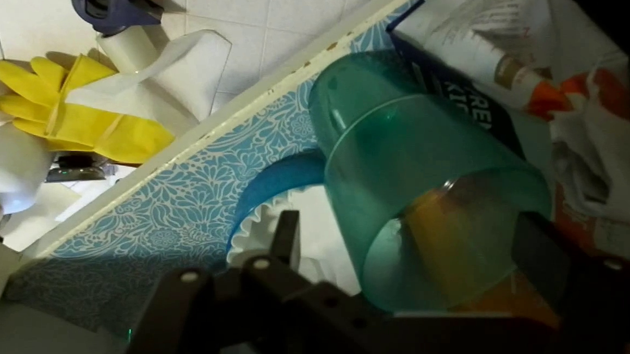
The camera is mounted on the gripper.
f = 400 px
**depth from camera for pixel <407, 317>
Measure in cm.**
~8.4 cm

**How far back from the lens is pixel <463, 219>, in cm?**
~18.5 cm

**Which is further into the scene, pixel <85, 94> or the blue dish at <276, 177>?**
Pixel <85, 94>

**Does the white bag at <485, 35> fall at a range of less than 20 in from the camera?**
Yes

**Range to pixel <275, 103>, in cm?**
~25.7 cm

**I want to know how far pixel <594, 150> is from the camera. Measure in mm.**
~125 mm

